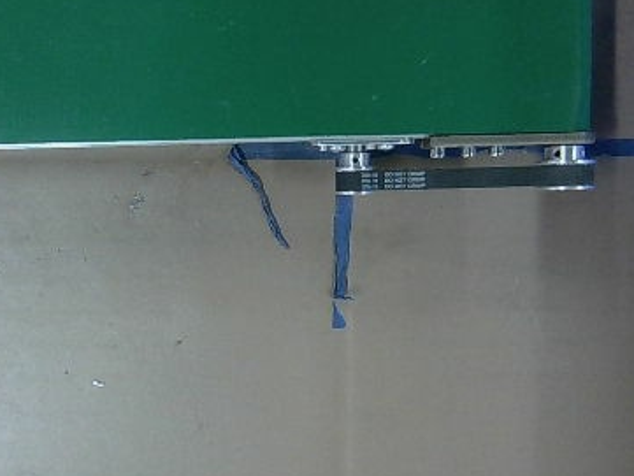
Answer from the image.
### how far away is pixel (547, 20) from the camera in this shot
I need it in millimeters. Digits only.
396

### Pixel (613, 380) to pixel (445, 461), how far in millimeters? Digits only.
107

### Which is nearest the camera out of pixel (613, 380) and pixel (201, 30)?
pixel (201, 30)

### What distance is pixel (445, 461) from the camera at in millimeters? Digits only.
477

